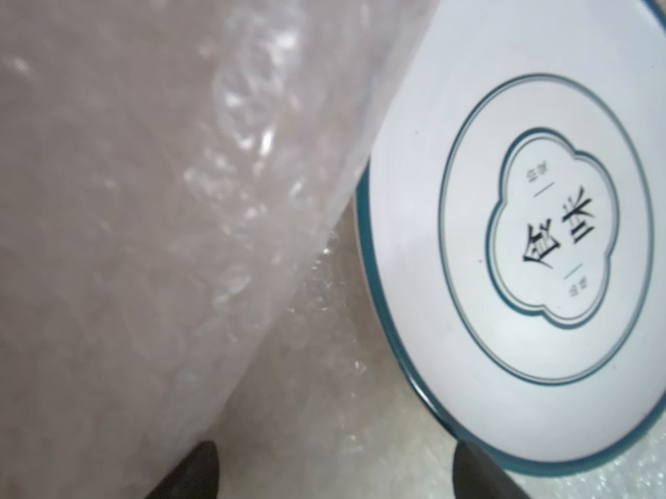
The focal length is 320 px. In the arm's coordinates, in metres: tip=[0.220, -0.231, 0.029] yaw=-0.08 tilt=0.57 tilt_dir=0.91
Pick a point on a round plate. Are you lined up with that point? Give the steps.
Round plate: pixel (539, 213)
Spot straight below the gripper: (321, 439)
Error right in the picture ≈ 0.092 m
Error up in the picture ≈ 0.076 m
Picture right, in the arm's axes = (cos(yaw), sin(yaw)) = (cos(-0.08), sin(-0.08)) = (0.997, -0.080)
Picture up, in the arm's axes = (-sin(yaw), cos(yaw)) = (0.080, 0.997)
Move = error right · picture right + error up · picture up = 0.092 · (0.997, -0.080) + 0.076 · (0.080, 0.997) = (0.098, 0.068) m
New position = tip + move = (0.220, -0.231) + (0.098, 0.068) = (0.318, -0.163) m
Distance to move = √(0.098² + 0.068²) = 0.119 m
Lined up (within 0.02 m)? 0.119 ≥ 0.02, so no
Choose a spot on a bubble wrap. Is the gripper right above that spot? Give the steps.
Bubble wrap: pixel (337, 453)
Spot straight below the gripper: (321, 439)
Error right in the picture ≈ 0.006 m
Error up in the picture ≈ -0.006 m
Picture right, in the arm's axes = (cos(yaw), sin(yaw)) = (cos(-0.08), sin(-0.08)) = (0.997, -0.080)
Picture up, in the arm's axes = (-sin(yaw), cos(yaw)) = (0.080, 0.997)
Move = error right · picture right + error up · picture up = 0.006 · (0.997, -0.080) + (-0.006) · (0.080, 0.997) = (0.006, -0.006) m
New position = tip + move = (0.220, -0.231) + (0.006, -0.006) = (0.226, -0.237) m
Distance to move = √(0.006² + (-0.006)²) = 0.008 m
Lined up (within 0.02 m)? 0.008 < 0.02, so yes
